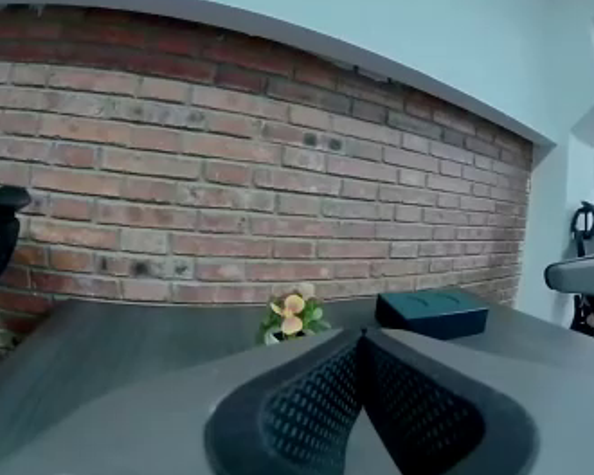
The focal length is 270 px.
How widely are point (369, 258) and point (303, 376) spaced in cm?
74.4

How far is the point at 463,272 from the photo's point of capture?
36.37 inches

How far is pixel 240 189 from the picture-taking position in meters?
0.662

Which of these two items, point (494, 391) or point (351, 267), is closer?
point (494, 391)

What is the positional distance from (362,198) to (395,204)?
0.117m

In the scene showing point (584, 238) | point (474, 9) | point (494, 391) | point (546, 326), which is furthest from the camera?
point (584, 238)

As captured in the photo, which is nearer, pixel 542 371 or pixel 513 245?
pixel 542 371

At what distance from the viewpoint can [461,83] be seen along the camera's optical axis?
62.7 cm

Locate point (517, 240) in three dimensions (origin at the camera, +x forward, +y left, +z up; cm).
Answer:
(101.1, -101.8, -4.1)

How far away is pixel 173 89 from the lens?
576 mm

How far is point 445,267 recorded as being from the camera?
890 mm

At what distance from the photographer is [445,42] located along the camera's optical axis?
59.0cm

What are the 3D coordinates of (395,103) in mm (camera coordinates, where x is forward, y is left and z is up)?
(725, -287, 410)

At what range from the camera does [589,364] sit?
0.348 metres

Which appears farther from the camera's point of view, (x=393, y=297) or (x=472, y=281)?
(x=472, y=281)

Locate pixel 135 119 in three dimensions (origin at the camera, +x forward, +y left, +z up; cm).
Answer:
(57.0, 37.9, 25.4)

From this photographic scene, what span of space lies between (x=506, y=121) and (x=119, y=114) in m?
1.205

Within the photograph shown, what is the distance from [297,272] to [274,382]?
0.664m

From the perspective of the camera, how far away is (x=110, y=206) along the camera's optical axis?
0.592 m

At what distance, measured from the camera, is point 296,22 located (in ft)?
1.600

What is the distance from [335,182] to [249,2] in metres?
0.482

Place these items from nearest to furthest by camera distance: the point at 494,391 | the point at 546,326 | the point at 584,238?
1. the point at 494,391
2. the point at 546,326
3. the point at 584,238

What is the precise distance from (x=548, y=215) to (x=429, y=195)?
2.338 ft
